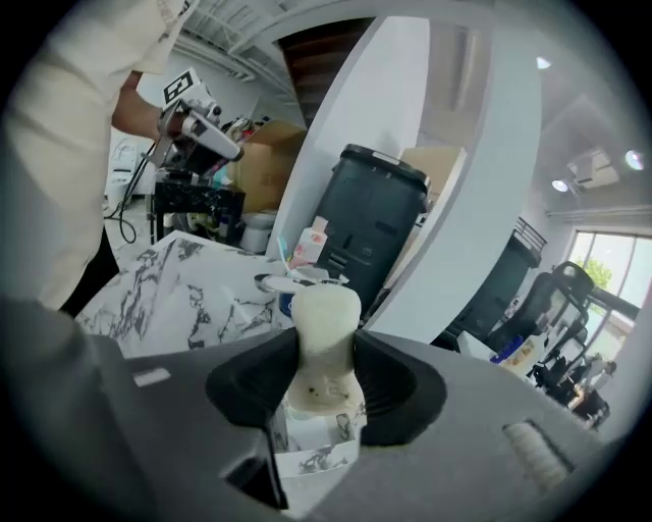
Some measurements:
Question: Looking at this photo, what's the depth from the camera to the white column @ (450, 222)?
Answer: 37.0 centimetres

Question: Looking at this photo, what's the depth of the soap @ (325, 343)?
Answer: 9.4 centimetres

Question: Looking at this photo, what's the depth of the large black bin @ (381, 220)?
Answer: 73.3 centimetres

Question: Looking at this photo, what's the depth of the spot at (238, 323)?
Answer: 38.0 centimetres

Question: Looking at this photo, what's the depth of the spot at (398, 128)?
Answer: 152.7 centimetres

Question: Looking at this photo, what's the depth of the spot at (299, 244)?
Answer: 34.7 centimetres

